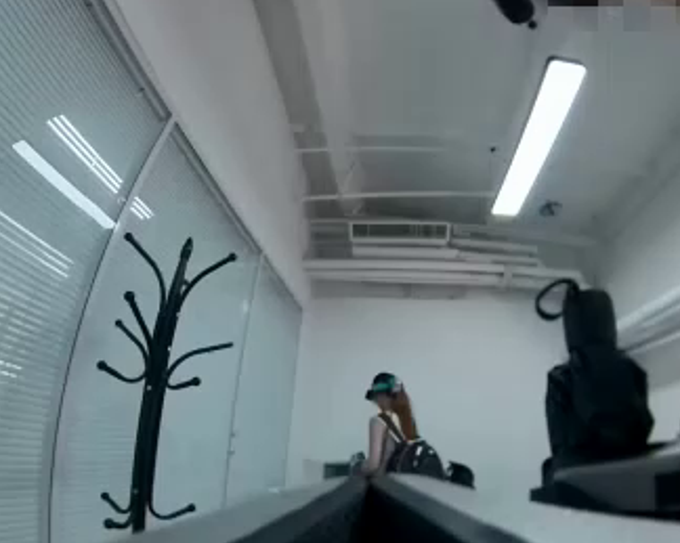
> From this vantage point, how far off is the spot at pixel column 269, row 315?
The range from the camera to the spot at pixel column 269, row 315 is 2.53 m.
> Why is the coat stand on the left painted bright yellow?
It isn't yellow; it's black.
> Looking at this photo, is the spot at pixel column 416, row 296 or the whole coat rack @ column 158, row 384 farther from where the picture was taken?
Comparing the spot at pixel column 416, row 296 with the whole coat rack @ column 158, row 384, the object at greater depth is the spot at pixel column 416, row 296.
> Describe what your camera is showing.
It's a low, upward view of a white-walled room with exposed ceiling pipes, where someone with a backpack is in the background.
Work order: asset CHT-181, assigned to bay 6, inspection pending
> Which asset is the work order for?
CHT-181
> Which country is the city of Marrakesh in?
Marrakesh is in Morocco.
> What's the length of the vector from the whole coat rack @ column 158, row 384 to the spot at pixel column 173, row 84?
distance from the whole coat rack @ column 158, row 384 to the spot at pixel column 173, row 84 is roughly 1.41 m
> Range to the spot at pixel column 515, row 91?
The picture puts the spot at pixel column 515, row 91 at a depth of 2.17 m.
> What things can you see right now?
I can see a coat rack, a person wearing a cap and a backpack, a black bag-like object, a ceiling light, pipes and glass panels with blinds.
